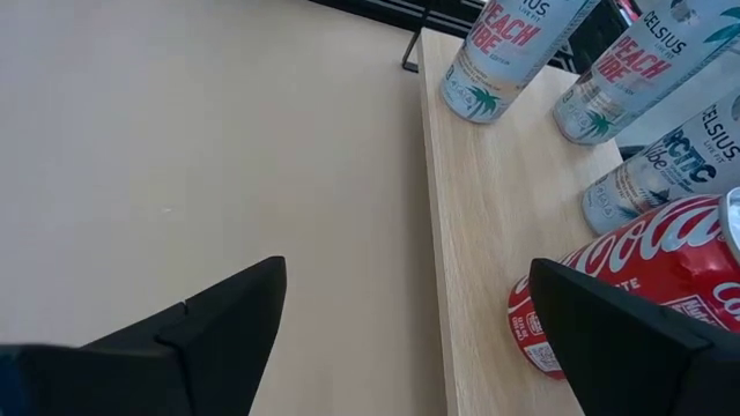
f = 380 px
Which way, right or left, should a helper shove the red can at (666, 258), as seen by the camera, so the gap between it and the gripper shrinks?
left
Towing the silver-topped can at (687, 165) and the red can at (666, 258) away from the lens together, is the silver-topped can at (687, 165) the trailing one?
no
If the gripper always grabs whichever remaining object is closest to the camera, would it grab the red can at (666, 258) earlier than the silver-topped can at (687, 165)?
yes
Which way should the wrist camera pan, left or right, to push the red can at (666, 258) out of the image soonest?
left
